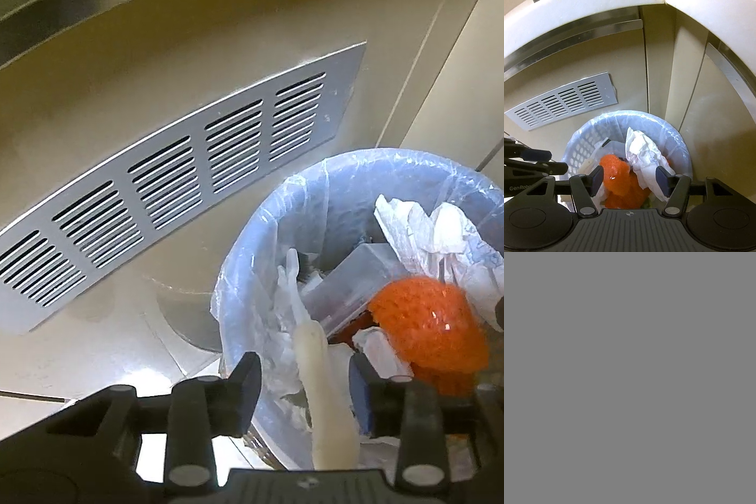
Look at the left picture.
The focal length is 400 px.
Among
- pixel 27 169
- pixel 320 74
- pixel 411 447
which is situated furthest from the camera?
pixel 320 74

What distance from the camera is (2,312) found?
16.2 centimetres

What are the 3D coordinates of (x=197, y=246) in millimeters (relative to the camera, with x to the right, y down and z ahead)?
(-33, -4, 241)

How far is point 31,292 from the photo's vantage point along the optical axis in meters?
0.17

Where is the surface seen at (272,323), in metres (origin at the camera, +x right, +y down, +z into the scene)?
(0.012, 0.043, 0.243)

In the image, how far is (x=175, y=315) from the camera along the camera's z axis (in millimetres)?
309

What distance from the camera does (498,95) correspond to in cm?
21.7

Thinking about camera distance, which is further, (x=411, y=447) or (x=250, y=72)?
(x=250, y=72)

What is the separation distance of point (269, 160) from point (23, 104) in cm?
13.9

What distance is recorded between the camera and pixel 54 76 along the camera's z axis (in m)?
0.09

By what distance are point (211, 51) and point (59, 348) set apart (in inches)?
7.62

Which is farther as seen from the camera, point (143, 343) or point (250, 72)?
point (143, 343)

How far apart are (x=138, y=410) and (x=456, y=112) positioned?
11.06 inches

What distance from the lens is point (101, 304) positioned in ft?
0.72

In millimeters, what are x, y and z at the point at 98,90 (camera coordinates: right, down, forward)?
(-48, -49, 110)

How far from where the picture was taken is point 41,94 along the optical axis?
0.316 feet

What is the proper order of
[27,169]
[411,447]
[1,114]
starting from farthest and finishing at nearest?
[27,169]
[1,114]
[411,447]

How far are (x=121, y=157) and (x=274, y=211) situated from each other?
117 mm

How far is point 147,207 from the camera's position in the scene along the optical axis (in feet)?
0.59

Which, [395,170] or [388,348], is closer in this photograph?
[388,348]

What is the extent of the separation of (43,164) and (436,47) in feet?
0.75

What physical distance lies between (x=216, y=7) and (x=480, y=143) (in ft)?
0.76

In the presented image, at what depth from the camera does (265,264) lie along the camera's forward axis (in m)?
0.24
